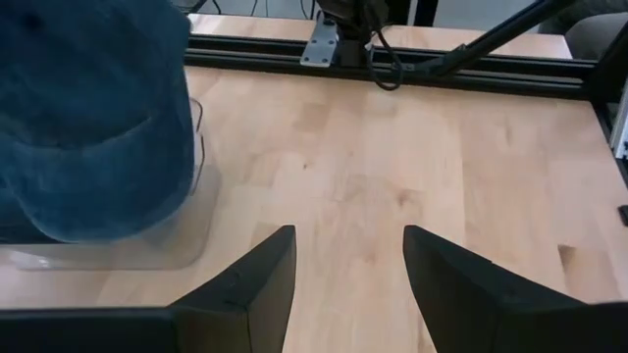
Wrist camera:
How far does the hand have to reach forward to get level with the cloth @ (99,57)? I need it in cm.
11.5 cm ahead.
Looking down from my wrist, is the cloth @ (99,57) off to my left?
Yes
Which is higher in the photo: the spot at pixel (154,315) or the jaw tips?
The jaw tips are higher in the photo.
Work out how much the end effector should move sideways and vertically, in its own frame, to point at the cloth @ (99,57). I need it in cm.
You'd move 14.7 cm to the left and 6.0 cm up.
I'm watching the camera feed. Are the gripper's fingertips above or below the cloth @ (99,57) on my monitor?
The gripper's fingertips appear below the cloth @ (99,57) in the frame.
